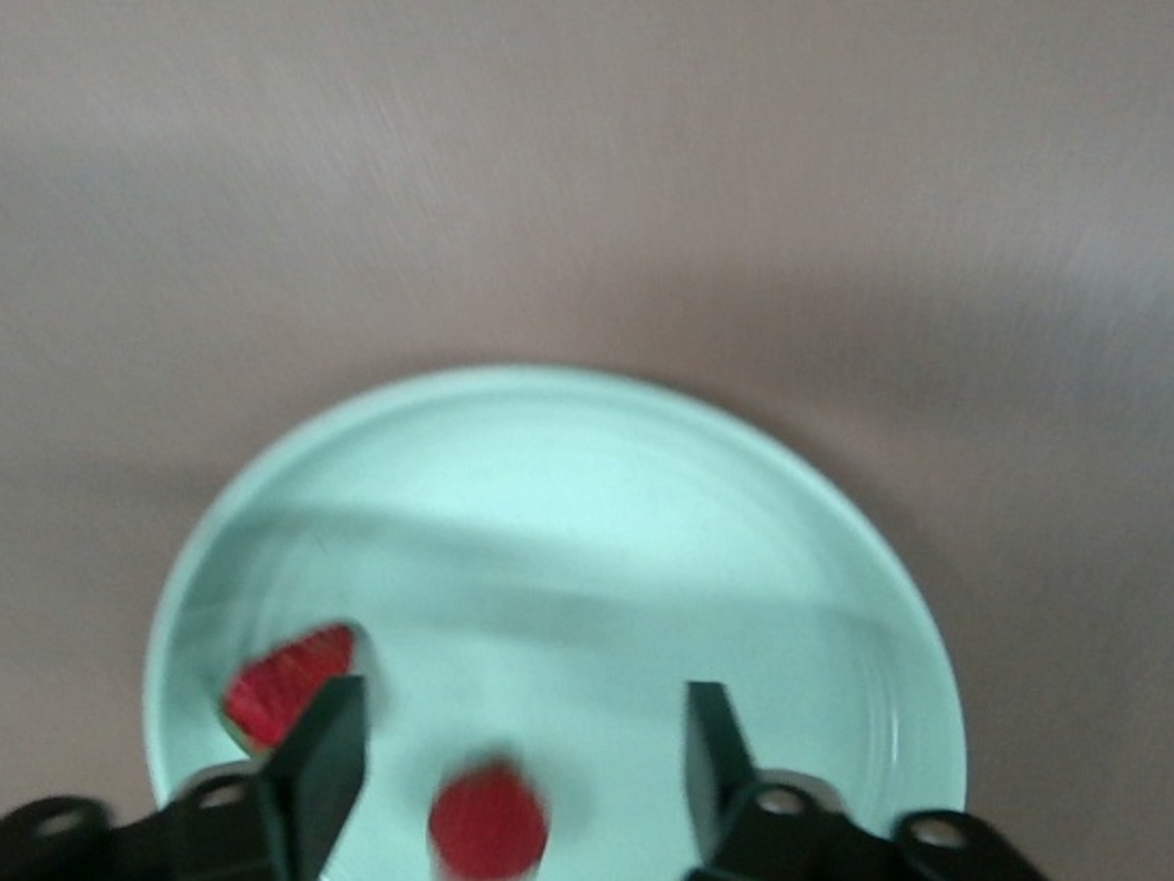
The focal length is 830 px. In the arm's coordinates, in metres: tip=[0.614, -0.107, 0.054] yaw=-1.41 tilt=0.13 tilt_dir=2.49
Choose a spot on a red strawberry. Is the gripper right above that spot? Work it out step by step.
Red strawberry: at (272, 691)
Where the gripper would land: (555, 635)
Offset right in the image ≈ -0.068 m
Offset up in the image ≈ -0.006 m
Image right, in the arm's axes = (cos(yaw), sin(yaw)) = (cos(-1.41), sin(-1.41)) = (0.160, -0.987)
Image up, in the arm's axes = (-sin(yaw), cos(yaw)) = (0.987, 0.160)
Move = offset right * image right + offset up * image up = -0.068 * (0.160, -0.987) + (-0.006) * (0.987, 0.160) = (-0.017, 0.066) m
Goal = tip + move = (0.614, -0.107) + (-0.017, 0.066) = (0.597, -0.041) m
Distance to move = sqrt((-0.017)^2 + 0.066^2) = 0.068 m
Lined up (within 0.02 m)? 0.068 >= 0.02, so no
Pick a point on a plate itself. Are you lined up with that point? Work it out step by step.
Plate itself: at (557, 544)
Where the gripper would land: (555, 635)
Offset right in the image ≈ 0.001 m
Offset up in the image ≈ 0.025 m
Image right, in the arm's axes = (cos(yaw), sin(yaw)) = (cos(-1.41), sin(-1.41)) = (0.160, -0.987)
Image up, in the arm's axes = (-sin(yaw), cos(yaw)) = (0.987, 0.160)
Move = offset right * image right + offset up * image up = 0.001 * (0.160, -0.987) + 0.025 * (0.987, 0.160) = (0.025, 0.003) m
Goal = tip + move = (0.614, -0.107) + (0.025, 0.003) = (0.639, -0.104) m
Distance to move = sqrt(0.025^2 + 0.003^2) = 0.025 m
Lined up (within 0.02 m)? 0.025 >= 0.02, so no
